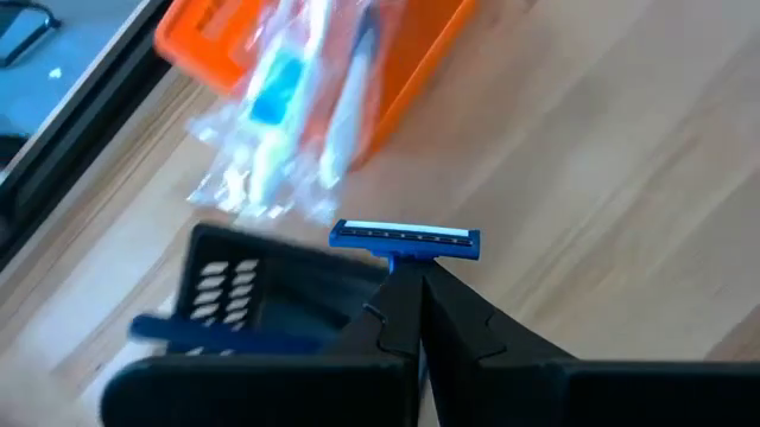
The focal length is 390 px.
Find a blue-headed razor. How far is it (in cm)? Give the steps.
Position in the image: (405, 239)
Edges: (330, 242), (479, 253)
Size in the image = √((479 - 330)² + (253 - 242)²) = 149 px
True size ≈ 3.9 cm
Distance from the camera = focal length · true size / size in the image = 390 · 3.9 / 149 = 10.2 cm
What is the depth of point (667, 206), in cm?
19.2
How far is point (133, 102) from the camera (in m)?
0.231
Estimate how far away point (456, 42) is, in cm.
21.0
